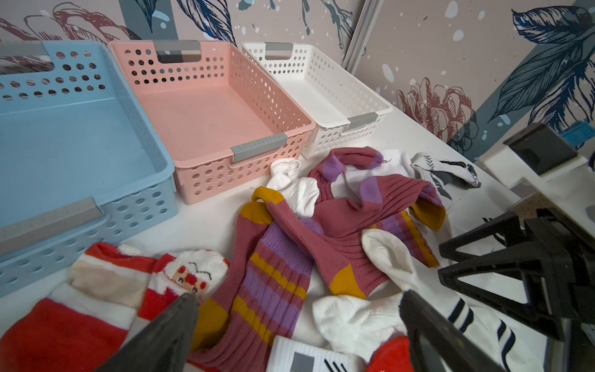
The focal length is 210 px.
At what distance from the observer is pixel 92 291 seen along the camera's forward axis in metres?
0.193

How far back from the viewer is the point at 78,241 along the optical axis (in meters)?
0.191

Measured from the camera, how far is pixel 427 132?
587mm

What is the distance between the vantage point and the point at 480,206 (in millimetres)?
433

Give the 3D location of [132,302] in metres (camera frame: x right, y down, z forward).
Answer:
(-0.153, 0.106, 0.195)

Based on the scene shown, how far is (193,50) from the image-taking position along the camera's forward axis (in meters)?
0.407

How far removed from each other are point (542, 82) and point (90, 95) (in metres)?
0.895

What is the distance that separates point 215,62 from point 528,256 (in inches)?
21.10

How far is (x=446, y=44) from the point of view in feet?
1.856

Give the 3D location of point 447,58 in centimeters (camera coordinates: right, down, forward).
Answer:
(41.7, -31.7, 57.3)

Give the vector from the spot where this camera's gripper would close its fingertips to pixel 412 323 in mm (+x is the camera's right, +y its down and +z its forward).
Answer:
(48, 5, -8)

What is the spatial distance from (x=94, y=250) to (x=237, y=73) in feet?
1.251

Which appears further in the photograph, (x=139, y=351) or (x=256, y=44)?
(x=256, y=44)

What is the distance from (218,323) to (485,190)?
1.915ft

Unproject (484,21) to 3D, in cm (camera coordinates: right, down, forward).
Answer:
(45.1, -35.9, 49.8)

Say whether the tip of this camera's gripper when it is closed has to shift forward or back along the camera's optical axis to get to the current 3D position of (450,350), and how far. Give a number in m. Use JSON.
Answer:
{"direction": "back", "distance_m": 0.029}

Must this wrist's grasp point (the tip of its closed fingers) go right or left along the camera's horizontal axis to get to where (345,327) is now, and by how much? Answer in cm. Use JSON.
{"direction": "right", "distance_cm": 4.9}

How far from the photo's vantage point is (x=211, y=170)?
252 mm

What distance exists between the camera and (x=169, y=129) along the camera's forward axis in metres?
0.354

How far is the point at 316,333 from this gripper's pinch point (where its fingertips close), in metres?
0.165

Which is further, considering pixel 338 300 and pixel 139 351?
pixel 338 300

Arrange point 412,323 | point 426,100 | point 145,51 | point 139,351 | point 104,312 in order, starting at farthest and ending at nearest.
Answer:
point 426,100 → point 145,51 → point 104,312 → point 412,323 → point 139,351

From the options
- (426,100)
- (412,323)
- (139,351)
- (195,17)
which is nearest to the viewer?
(139,351)

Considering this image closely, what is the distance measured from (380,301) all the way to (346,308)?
45 mm

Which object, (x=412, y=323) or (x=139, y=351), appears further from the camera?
(x=412, y=323)

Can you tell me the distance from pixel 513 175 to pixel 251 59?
0.440 m

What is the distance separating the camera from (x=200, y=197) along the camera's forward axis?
0.278 metres
